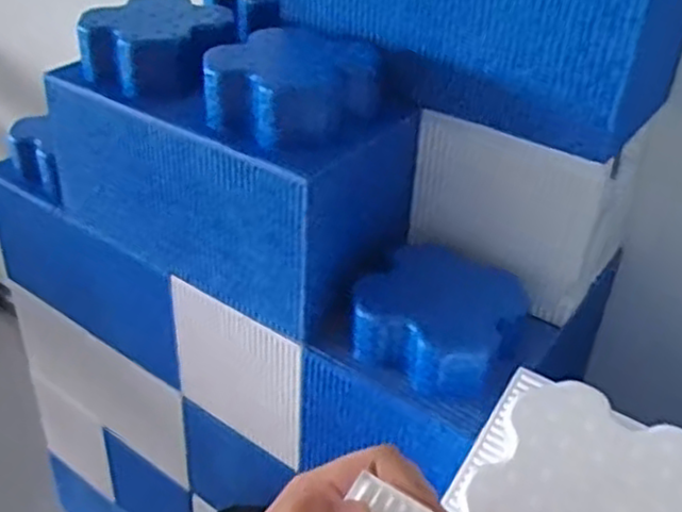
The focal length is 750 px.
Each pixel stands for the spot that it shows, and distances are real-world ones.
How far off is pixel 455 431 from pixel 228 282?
21.6 cm

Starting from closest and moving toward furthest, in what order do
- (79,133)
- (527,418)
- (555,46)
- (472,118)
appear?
(527,418) < (555,46) < (472,118) < (79,133)

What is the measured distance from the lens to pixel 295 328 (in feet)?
1.948

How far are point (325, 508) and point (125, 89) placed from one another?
42.1 cm

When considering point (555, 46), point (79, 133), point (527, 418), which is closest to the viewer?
point (527, 418)

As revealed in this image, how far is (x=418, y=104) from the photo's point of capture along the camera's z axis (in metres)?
0.604

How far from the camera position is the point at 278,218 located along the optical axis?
1.794ft

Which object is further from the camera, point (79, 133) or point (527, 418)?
point (79, 133)

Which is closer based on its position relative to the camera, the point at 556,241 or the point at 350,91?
the point at 350,91

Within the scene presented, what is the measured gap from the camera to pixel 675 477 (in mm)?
408

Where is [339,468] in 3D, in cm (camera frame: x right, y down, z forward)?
(-0.1, 9.9, 35.6)

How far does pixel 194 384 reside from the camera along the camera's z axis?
0.721 metres

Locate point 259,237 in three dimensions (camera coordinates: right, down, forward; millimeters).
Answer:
(-64, -15, 573)

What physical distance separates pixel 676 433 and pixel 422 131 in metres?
0.303

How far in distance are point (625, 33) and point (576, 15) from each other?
0.035 meters

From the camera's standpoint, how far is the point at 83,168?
676 mm

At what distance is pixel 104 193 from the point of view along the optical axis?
0.670 m

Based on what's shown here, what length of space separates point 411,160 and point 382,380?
0.188 meters

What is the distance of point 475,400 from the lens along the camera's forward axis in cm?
54.4

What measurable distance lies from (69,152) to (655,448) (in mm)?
537

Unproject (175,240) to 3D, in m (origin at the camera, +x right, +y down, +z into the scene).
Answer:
(-0.146, -0.015, 0.645)

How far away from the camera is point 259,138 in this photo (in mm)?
548
